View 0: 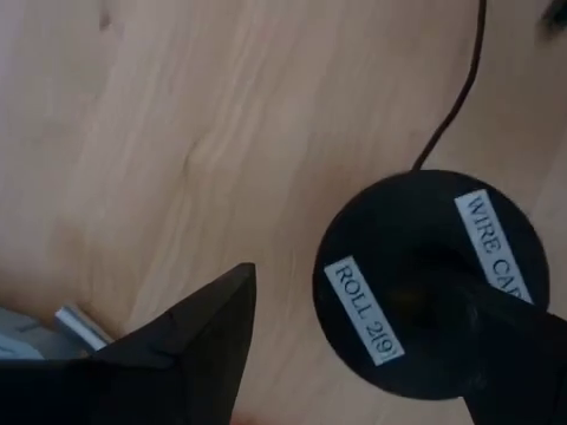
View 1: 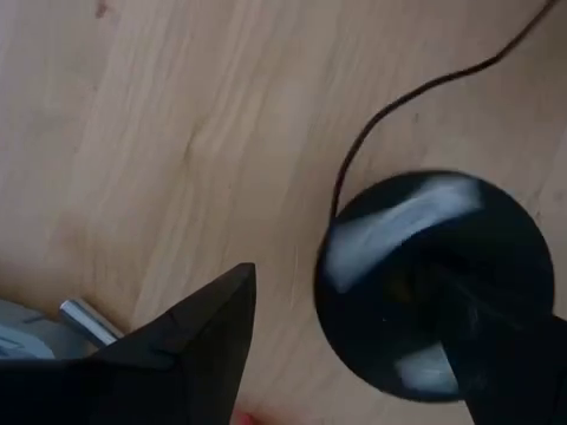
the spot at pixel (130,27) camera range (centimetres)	15
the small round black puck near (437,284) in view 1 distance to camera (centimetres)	10
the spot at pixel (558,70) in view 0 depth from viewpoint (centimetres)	13
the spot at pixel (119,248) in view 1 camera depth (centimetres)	16
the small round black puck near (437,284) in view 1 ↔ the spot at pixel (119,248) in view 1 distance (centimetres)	12
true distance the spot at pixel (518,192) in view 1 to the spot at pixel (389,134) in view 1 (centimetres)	5
